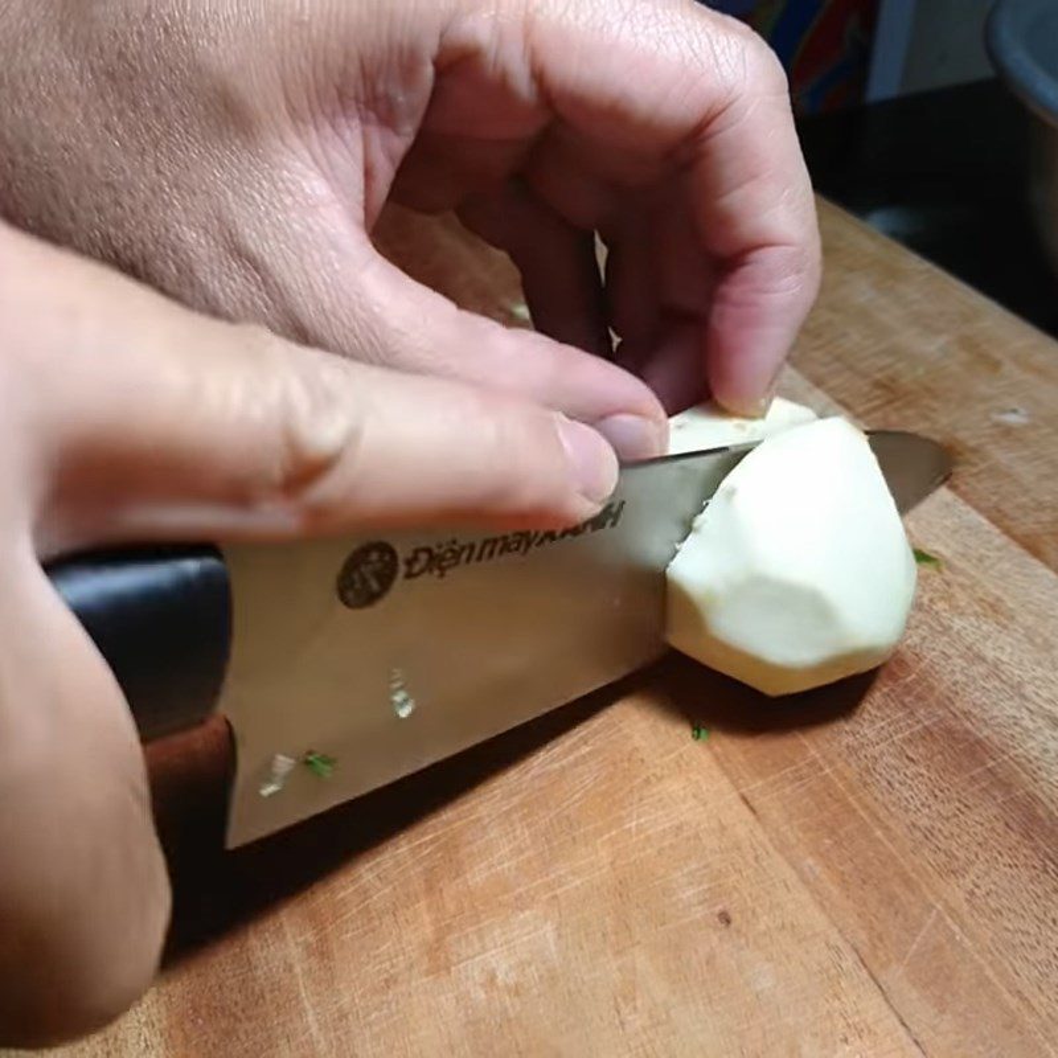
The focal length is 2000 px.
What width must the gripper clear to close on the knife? 0.041 meters.
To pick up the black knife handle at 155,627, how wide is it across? 0.022 meters.
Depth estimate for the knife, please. 0.355 meters.
